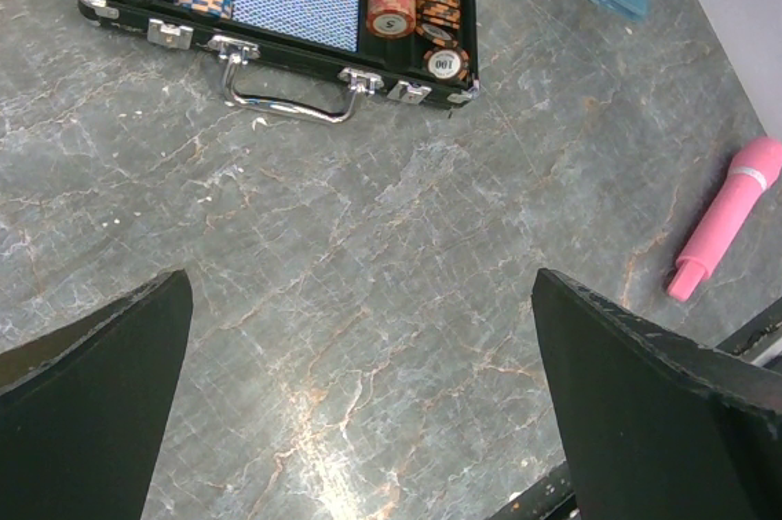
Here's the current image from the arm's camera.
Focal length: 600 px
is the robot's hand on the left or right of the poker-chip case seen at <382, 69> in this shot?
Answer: left
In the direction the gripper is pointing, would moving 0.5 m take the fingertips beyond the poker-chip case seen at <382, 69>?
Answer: yes
